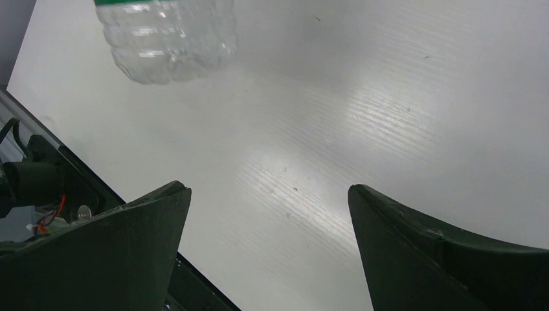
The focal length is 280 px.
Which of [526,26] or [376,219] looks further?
[526,26]

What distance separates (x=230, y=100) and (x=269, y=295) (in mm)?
210

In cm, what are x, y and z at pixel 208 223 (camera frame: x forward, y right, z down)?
(31.7, -7.2, 7.8)

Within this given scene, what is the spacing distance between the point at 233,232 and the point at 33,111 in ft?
1.422

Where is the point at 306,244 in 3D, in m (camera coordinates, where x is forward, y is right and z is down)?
(0.270, 0.033, 0.087)

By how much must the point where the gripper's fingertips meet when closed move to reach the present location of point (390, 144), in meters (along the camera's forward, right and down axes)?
(0.094, 0.105, -0.027)

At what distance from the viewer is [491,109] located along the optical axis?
21.5 cm

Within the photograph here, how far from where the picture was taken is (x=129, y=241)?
8.9cm

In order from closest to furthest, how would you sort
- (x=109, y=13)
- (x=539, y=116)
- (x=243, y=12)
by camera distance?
(x=109, y=13) < (x=539, y=116) < (x=243, y=12)

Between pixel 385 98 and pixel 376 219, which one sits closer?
pixel 376 219

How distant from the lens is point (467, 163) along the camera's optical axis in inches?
8.66

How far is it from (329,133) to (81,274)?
22.8 centimetres

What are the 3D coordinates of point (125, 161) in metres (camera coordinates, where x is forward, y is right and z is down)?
(0.377, -0.198, 0.009)

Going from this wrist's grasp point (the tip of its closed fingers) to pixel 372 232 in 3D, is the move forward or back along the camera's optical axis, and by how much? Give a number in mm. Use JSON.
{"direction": "back", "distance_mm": 35}

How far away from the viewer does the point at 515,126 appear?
209mm

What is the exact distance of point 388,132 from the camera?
245mm

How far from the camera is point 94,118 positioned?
0.407 metres

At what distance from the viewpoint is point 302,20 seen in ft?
0.924

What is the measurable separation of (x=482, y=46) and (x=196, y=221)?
321 millimetres

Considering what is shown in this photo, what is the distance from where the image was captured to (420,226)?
8.6 cm

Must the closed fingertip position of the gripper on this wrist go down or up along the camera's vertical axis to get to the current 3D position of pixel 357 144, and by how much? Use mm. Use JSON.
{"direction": "up", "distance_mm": 28}

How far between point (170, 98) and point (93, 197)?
0.607 ft

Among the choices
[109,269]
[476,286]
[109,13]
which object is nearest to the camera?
[476,286]

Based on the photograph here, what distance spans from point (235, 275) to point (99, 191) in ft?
0.784

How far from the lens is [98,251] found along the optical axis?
0.073 metres

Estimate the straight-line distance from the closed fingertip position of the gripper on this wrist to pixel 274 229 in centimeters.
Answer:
14.7

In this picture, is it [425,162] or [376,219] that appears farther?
[425,162]
